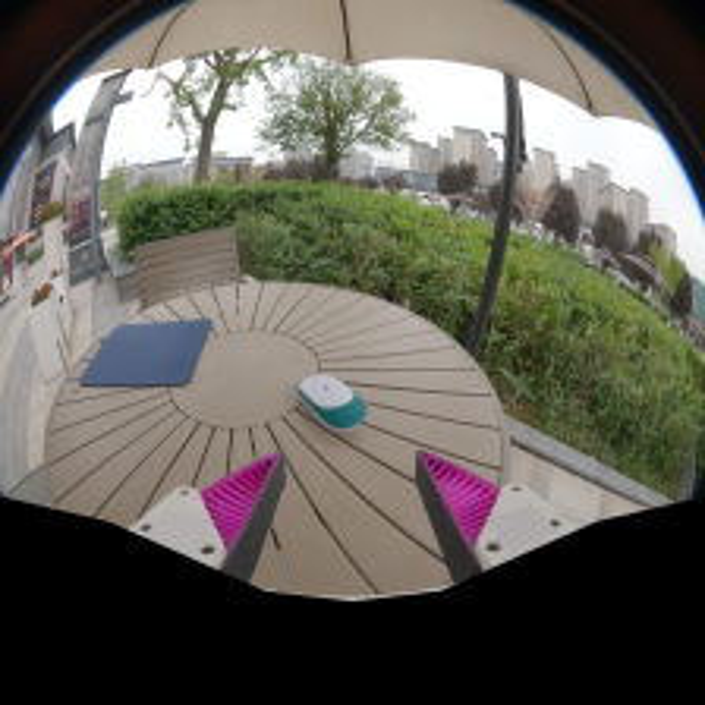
**Question:** Which side edge of the image does the green hedge near (568, 354) fail to be nearer to than the small pale mouse near (332, 401), right or left?
**Answer:** left

**Question:** Cutting a strip off one side of this photo to lose the green hedge near (568, 354) but keep the small pale mouse near (332, 401), which side should I cut, left or right?
**Answer:** right

**Question:** Assuming they are the same real size, which would fill less of this camera's frame, the small pale mouse near (332, 401) or the green hedge near (568, 354)?
**Answer:** the green hedge

**Question:** Suppose the green hedge near (568, 354) and the small pale mouse near (332, 401) traded spots. Would the green hedge near (568, 354) then be nearer the camera than the small pale mouse near (332, 401)?
**Answer:** yes

